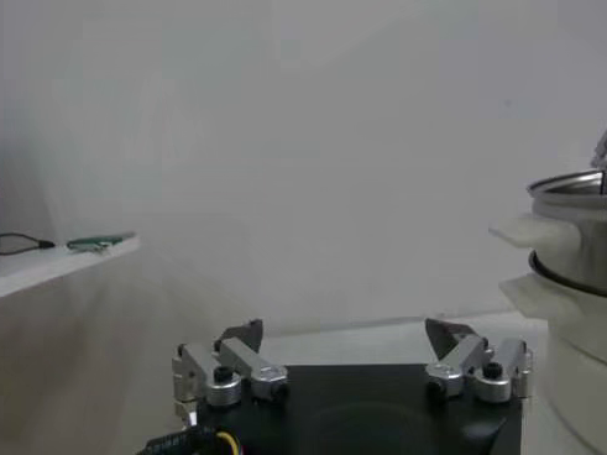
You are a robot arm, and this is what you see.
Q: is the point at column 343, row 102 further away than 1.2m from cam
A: No.
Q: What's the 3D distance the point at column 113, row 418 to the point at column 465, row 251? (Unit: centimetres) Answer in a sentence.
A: A string stretched from the point at column 113, row 418 to the point at column 465, row 251 would measure 72.6cm.
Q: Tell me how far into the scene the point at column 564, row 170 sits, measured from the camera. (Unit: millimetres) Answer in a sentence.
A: Relative to the camera, the point at column 564, row 170 sits at a depth of 598mm.
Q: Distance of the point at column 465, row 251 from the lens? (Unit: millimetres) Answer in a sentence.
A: In this image, the depth of the point at column 465, row 251 is roughly 643mm.
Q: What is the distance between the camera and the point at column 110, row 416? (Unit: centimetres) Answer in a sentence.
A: In camera coordinates, the point at column 110, row 416 has a depth of 79.3cm.
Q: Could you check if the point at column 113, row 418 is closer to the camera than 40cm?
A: No.
